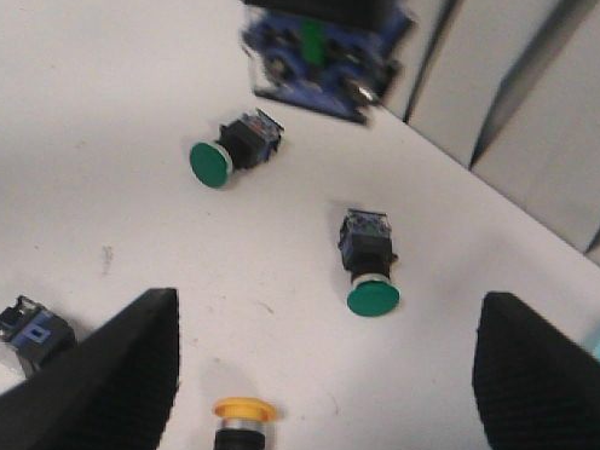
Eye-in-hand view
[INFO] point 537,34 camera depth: 43.9 cm
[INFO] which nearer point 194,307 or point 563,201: point 194,307
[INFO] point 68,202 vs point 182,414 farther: point 68,202
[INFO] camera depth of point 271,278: 45.5 cm
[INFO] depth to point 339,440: 39.7 cm
